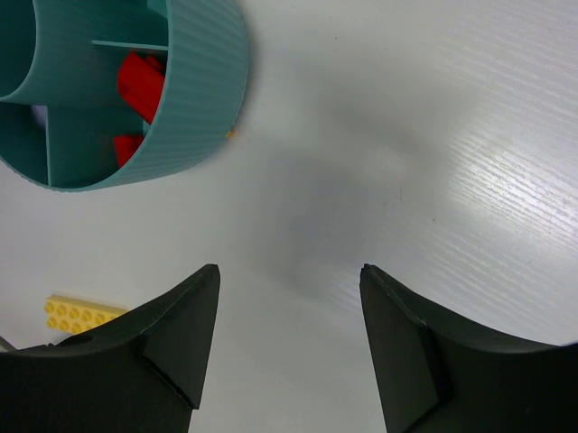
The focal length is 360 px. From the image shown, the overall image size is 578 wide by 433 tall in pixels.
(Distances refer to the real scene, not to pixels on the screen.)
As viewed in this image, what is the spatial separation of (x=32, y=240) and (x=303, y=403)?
11.75 inches

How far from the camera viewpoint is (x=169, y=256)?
0.289 meters

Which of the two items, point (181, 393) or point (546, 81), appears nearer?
point (181, 393)

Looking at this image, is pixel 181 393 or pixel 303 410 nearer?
pixel 181 393

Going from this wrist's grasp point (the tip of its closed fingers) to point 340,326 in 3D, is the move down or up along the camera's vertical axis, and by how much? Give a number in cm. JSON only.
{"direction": "down", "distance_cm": 5.3}

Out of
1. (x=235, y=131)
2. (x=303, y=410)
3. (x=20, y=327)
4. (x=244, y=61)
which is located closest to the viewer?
(x=244, y=61)

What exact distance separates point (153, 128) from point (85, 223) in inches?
7.96

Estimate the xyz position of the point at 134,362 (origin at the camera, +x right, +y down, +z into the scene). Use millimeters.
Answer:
(-32, 28, 69)

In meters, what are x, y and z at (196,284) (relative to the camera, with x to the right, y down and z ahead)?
(-0.032, 0.021, 0.116)

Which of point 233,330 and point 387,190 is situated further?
point 233,330

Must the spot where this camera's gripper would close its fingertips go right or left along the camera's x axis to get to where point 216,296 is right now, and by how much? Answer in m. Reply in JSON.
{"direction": "left", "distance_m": 0.029}

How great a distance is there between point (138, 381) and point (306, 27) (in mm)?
214

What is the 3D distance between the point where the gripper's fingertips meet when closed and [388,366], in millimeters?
56

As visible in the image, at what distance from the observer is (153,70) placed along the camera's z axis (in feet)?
0.543

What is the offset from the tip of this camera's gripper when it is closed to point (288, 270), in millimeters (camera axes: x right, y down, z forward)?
(-2, 14, 106)

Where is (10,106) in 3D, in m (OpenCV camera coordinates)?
(-0.172, -0.069, 0.212)

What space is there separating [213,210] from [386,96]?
14.4 centimetres

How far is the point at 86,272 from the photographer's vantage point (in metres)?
0.326

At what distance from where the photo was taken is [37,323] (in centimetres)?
36.6

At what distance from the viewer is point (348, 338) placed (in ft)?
0.820

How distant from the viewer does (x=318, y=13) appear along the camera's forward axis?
21.3cm

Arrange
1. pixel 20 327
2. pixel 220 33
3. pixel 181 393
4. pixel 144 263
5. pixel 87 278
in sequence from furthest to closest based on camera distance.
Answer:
pixel 20 327 > pixel 87 278 > pixel 144 263 > pixel 220 33 > pixel 181 393

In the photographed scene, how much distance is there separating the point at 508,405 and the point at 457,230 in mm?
172

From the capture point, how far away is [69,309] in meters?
0.331

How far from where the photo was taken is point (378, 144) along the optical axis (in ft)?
0.711

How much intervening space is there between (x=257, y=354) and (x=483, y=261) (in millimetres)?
178

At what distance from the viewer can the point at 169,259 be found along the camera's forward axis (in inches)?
11.39
